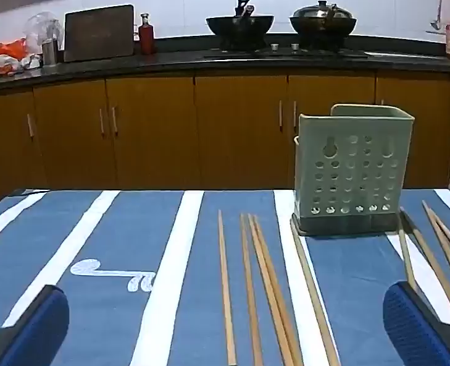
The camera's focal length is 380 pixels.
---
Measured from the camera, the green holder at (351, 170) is 0.4 metres away.
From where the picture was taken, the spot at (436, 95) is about 1.5 metres away.
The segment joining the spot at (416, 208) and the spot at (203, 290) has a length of 0.3 metres.
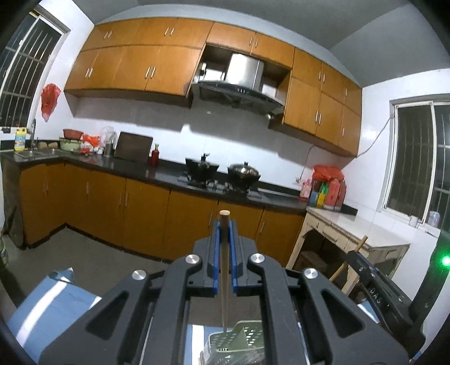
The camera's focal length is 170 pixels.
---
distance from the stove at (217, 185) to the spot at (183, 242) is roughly 0.6 metres
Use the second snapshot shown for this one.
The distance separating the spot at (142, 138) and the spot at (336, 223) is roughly 2.0 metres.
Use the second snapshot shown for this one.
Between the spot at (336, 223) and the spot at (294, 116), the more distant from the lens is the spot at (294, 116).
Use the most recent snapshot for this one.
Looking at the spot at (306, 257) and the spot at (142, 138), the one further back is the spot at (142, 138).
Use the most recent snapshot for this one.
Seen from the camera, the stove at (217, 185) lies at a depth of 1.5 metres.
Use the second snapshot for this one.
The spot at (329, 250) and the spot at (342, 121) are 1.4 metres apart.
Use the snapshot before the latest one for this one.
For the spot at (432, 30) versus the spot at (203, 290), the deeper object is the spot at (432, 30).
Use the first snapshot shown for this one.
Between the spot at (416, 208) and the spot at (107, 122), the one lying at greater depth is the spot at (107, 122).
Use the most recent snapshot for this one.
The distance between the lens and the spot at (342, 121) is 1.6 metres.
